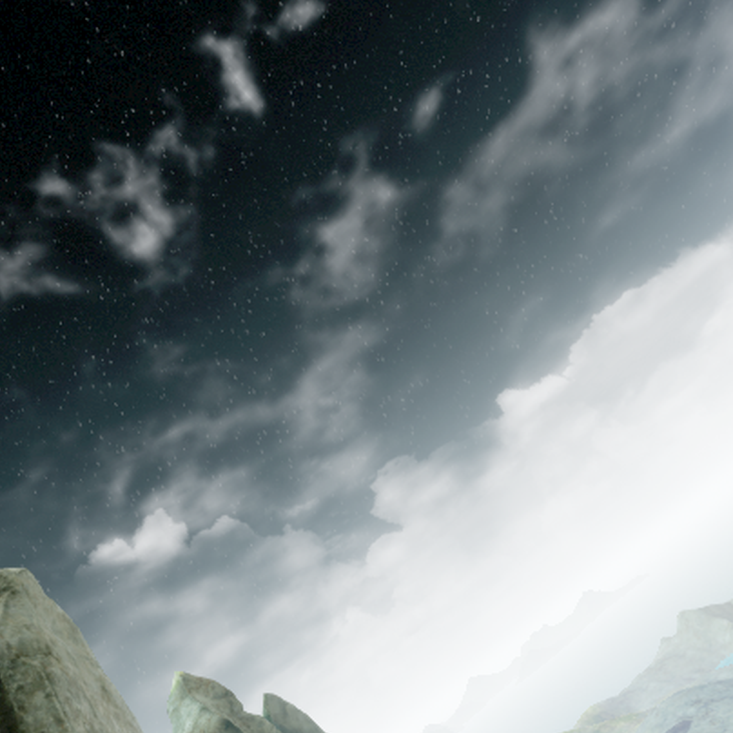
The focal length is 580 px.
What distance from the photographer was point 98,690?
13850 mm

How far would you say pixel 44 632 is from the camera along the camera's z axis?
13275 mm

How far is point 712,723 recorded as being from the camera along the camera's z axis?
48783mm

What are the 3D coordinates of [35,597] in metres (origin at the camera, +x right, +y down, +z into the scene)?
(-8.64, 6.09, 14.72)

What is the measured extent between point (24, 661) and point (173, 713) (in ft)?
177

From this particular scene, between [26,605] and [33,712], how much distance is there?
3.71 metres

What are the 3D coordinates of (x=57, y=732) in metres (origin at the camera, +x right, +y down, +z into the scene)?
(-5.89, 6.99, 10.64)

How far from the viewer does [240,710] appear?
58.2m

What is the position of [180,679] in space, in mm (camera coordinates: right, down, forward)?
(-19359, 32693, 58504)

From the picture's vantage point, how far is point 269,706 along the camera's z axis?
64.2 meters

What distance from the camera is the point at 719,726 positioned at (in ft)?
157

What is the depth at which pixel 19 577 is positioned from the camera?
1470 centimetres

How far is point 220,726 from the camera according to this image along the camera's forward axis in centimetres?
5240

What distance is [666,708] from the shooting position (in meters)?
55.0
